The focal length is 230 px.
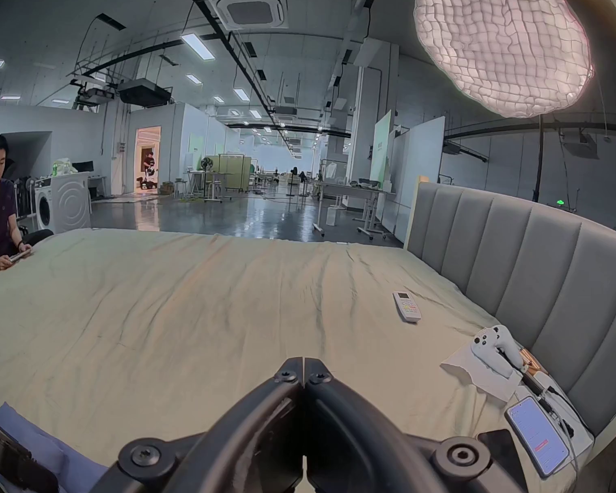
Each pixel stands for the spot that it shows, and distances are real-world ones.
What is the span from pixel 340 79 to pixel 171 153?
17.854 ft

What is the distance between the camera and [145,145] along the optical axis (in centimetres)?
568.3

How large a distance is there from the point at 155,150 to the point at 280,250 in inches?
288.14

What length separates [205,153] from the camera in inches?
256.54

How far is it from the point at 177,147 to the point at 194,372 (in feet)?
23.89

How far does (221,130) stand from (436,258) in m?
7.57

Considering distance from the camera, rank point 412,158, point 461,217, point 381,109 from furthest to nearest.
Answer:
1. point 381,109
2. point 412,158
3. point 461,217

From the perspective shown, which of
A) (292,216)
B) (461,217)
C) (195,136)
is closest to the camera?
(461,217)

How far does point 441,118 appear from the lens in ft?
7.04

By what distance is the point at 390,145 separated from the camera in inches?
142.84

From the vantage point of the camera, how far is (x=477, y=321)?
0.49 m

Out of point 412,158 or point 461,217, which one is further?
point 412,158

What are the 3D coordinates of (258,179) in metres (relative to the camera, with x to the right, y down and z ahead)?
(-1.488, -2.030, 6.686)

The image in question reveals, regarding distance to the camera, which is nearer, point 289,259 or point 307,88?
point 289,259

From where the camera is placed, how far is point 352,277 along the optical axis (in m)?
0.72

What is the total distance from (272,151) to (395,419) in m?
7.29

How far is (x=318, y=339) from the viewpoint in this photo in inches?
16.63

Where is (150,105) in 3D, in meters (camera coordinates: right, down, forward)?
(-4.805, -4.473, 5.193)

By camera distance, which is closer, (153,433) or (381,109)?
(153,433)

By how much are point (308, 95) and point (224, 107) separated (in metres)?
2.78

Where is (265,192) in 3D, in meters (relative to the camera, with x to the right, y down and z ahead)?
(-1.235, -1.578, 6.583)

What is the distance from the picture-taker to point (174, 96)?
554.5 cm

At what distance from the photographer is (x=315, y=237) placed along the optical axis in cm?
312.3
